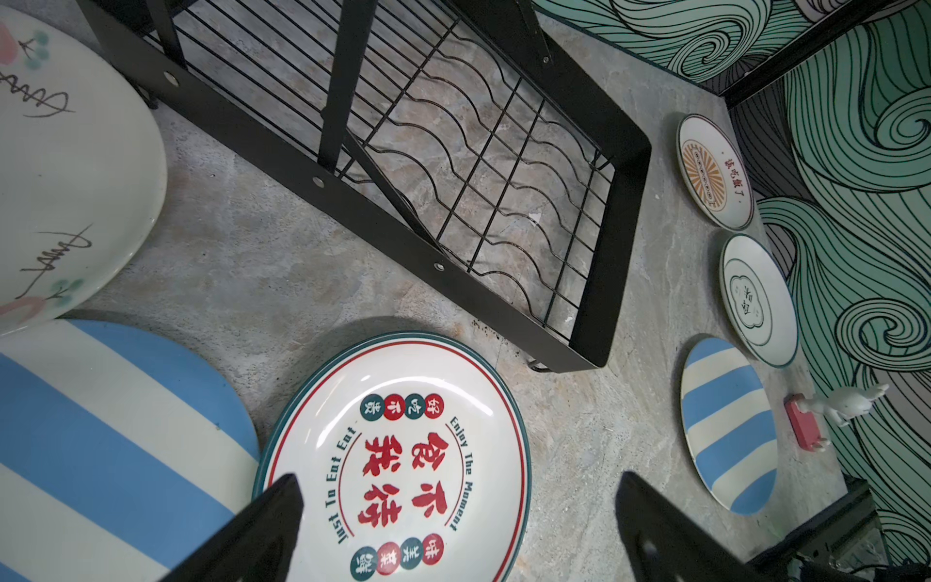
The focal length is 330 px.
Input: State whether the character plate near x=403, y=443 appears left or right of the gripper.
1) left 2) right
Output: 1
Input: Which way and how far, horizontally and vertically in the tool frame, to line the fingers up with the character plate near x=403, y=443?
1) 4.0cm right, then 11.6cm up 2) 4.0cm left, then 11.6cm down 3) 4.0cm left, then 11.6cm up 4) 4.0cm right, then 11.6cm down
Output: 2
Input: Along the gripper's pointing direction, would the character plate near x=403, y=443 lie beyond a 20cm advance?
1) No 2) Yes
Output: 1
